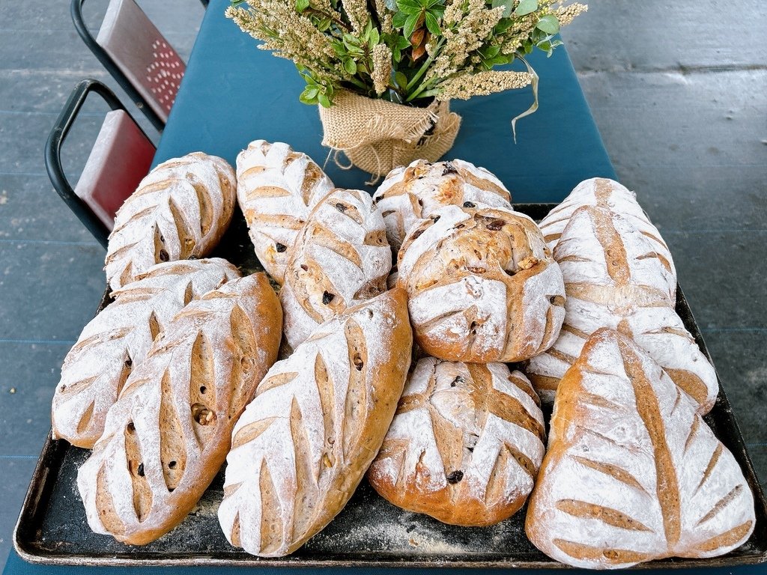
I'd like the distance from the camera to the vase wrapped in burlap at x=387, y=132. 0.803 m
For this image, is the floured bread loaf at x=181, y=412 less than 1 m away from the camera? yes
